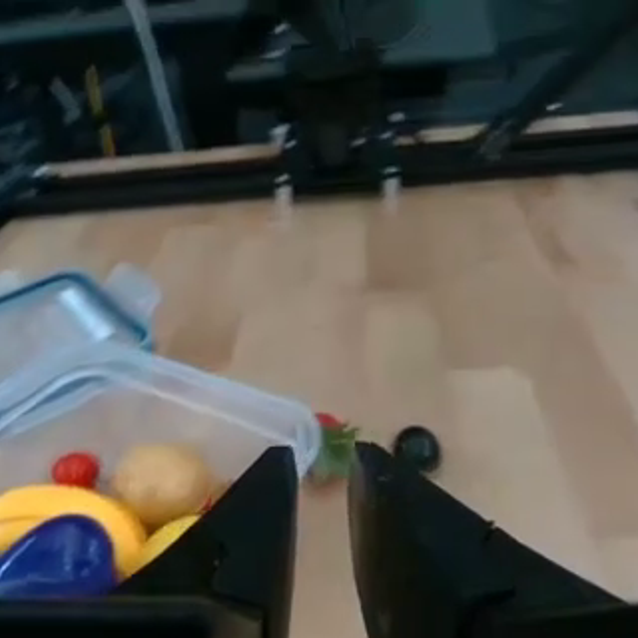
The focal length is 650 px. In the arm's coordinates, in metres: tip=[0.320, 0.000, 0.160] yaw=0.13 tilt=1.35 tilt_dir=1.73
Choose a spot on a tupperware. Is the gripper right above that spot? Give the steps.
Tupperware: pixel (102, 399)
Going straight down, the gripper lands: below the image
Error right in the image ~ -0.132 m
Error up in the image ~ 0.250 m
Image right, in the arm's axes = (cos(yaw), sin(yaw)) = (cos(0.13), sin(0.13)) = (0.992, 0.130)
Image up, in the arm's axes = (-sin(yaw), cos(yaw)) = (-0.130, 0.992)
Move = error right * image right + error up * image up = -0.132 * (0.992, 0.130) + 0.250 * (-0.130, 0.992) = (-0.163, 0.231) m
New position = tip + move = (0.320, 0.000) + (-0.163, 0.231) = (0.157, 0.231) m
Distance to move = sqrt((-0.163)**2 + 0.231**2) = 0.283 m
Lined up (within 0.02 m)? 0.283 >= 0.02, so no
